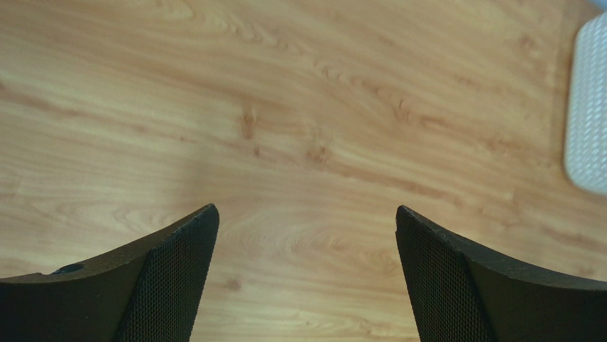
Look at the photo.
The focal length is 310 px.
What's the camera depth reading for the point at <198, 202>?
About 31.1 centimetres.
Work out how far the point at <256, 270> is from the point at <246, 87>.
About 19.8 centimetres.
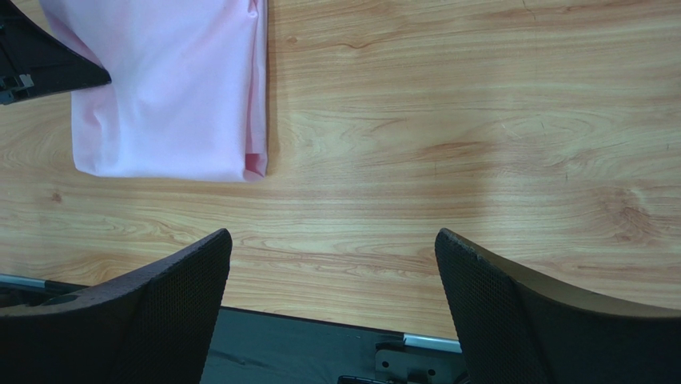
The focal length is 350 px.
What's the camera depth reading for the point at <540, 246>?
About 26.1 centimetres.
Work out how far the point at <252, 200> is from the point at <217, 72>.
About 12.4 centimetres.
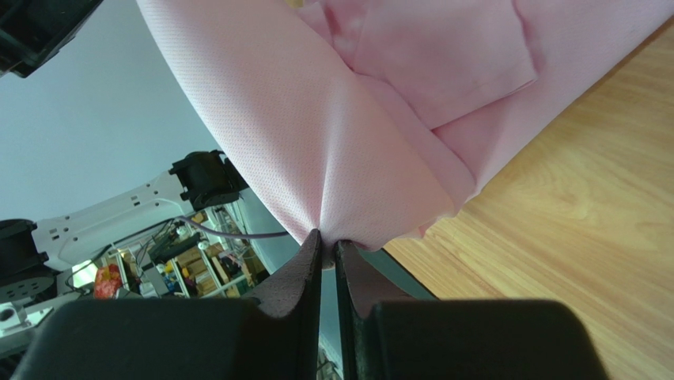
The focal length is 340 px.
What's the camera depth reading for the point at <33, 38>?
About 20.3 centimetres.
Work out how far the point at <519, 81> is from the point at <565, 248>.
About 10.0 centimetres.
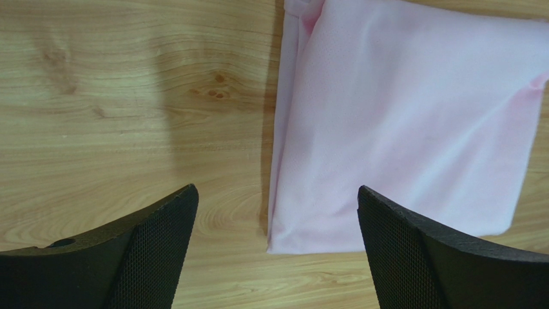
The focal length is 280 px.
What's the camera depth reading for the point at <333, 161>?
About 20.3 centimetres.
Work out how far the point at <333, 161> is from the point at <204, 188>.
About 10.0 centimetres.
